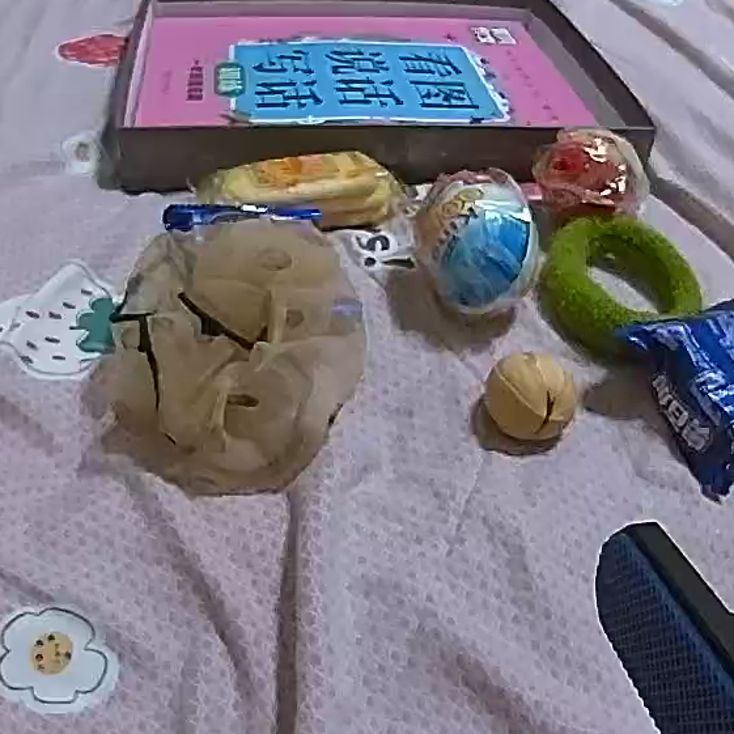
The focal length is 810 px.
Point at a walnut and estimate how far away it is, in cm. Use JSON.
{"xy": [530, 397], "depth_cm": 26.1}
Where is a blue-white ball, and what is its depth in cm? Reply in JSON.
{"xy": [478, 244], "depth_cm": 30.1}
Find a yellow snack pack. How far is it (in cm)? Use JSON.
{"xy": [301, 187], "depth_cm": 37.6}
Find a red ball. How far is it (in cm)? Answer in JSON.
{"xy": [589, 172], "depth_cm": 35.1}
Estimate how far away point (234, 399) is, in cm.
25.3
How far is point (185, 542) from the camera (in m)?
0.240
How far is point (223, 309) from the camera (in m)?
0.256
